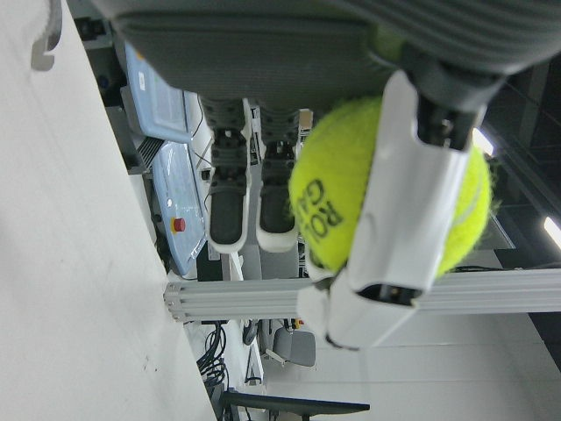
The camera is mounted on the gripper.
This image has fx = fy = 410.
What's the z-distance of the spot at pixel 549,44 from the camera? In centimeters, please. 6.5 cm
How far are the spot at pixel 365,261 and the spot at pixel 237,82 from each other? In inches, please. 2.0 in
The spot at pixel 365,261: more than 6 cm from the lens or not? Yes
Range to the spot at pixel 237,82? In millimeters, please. 96 mm
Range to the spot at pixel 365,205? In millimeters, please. 88 mm
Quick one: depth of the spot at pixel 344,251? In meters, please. 0.102 m
